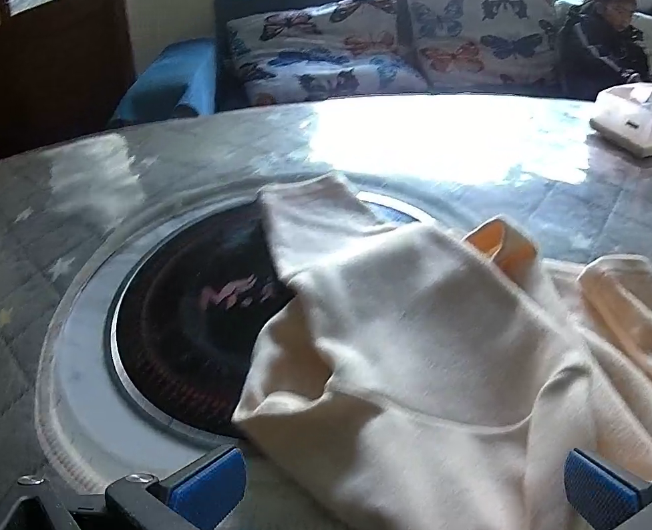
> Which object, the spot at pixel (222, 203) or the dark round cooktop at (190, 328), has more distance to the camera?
spot at pixel (222, 203)
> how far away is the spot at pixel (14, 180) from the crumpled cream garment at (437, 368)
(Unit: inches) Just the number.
21.1
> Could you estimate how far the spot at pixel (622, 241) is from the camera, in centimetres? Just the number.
32.3
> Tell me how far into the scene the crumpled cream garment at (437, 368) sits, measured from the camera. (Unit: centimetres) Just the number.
21.7
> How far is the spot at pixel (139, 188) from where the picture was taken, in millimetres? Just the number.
434
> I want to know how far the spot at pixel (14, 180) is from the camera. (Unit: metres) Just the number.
0.504
